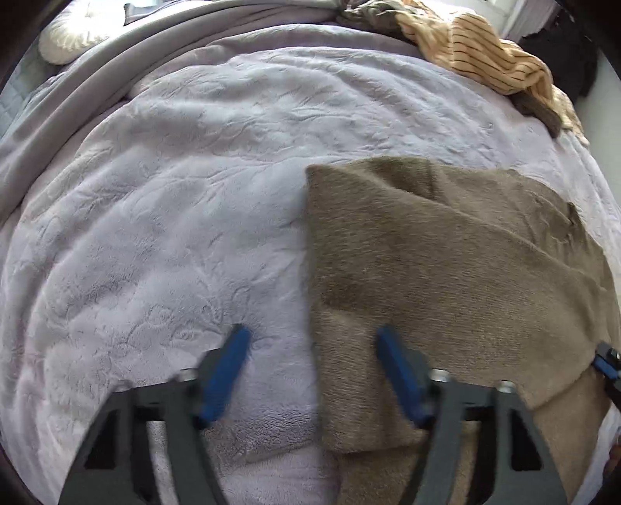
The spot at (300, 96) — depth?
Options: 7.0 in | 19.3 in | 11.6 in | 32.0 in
7.0 in
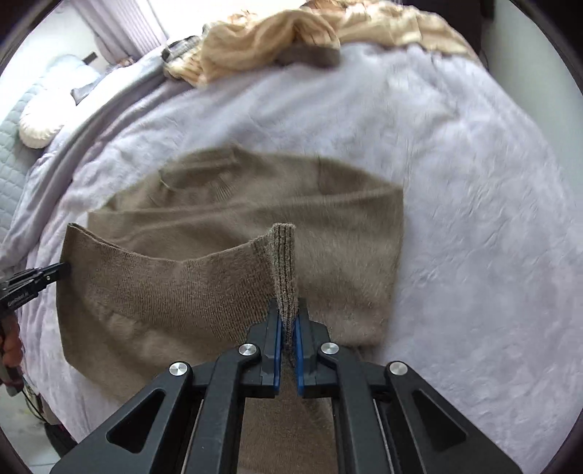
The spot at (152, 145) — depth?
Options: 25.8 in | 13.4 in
13.4 in
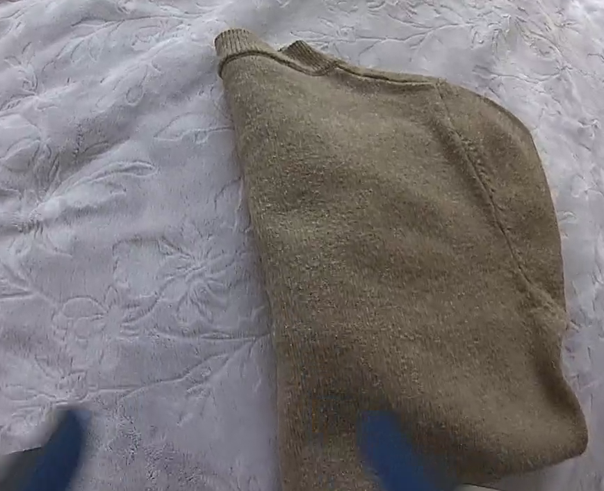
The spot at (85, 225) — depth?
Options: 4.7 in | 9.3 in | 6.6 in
9.3 in
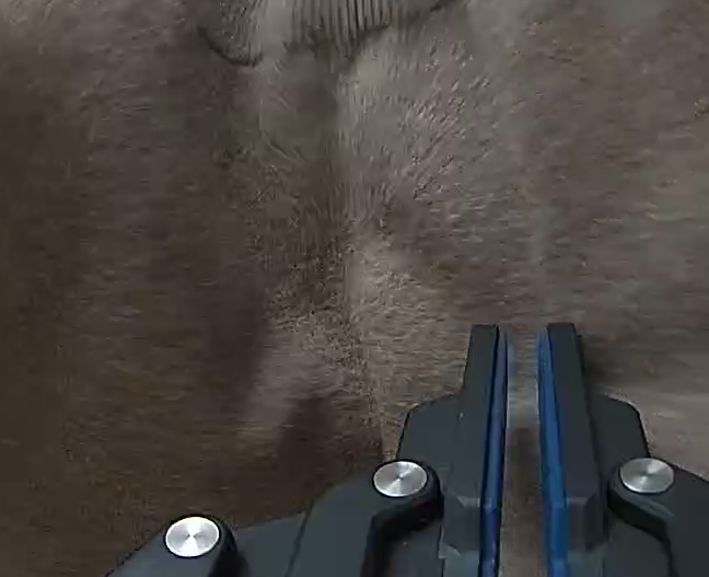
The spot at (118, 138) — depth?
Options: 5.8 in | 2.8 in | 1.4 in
5.8 in
